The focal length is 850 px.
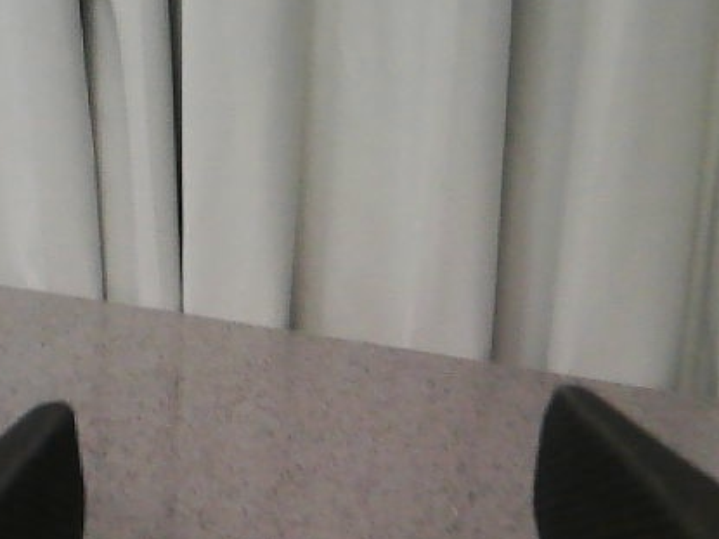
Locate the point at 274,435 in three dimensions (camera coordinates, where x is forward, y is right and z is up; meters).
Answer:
(0.562, -0.056, -0.109)

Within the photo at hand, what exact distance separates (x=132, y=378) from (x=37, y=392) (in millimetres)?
66

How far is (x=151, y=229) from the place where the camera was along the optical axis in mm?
712

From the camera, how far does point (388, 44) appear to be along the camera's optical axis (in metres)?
0.652

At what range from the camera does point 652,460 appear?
0.310ft

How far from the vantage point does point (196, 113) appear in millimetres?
661

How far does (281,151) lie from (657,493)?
0.600m

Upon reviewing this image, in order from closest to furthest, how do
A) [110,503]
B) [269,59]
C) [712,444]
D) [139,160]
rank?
[110,503]
[712,444]
[269,59]
[139,160]

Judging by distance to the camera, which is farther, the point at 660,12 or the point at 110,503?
the point at 660,12

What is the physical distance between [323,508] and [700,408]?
12.21 inches

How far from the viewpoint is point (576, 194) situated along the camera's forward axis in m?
0.645

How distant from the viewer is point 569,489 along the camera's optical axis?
10.9cm

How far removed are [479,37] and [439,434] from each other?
28.4cm

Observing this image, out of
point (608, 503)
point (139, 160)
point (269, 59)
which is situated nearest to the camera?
point (608, 503)

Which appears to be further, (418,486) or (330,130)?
(330,130)

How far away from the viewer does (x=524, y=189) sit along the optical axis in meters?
0.661

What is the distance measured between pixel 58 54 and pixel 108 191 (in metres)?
0.121

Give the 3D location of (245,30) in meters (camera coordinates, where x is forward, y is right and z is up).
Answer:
(0.637, -0.087, 0.183)

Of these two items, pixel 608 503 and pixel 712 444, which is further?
pixel 712 444

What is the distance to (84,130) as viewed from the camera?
2.332ft

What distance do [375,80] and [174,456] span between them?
323 millimetres

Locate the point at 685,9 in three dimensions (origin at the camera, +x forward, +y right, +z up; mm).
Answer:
(596, 224, 180)

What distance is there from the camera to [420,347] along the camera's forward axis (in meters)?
0.697
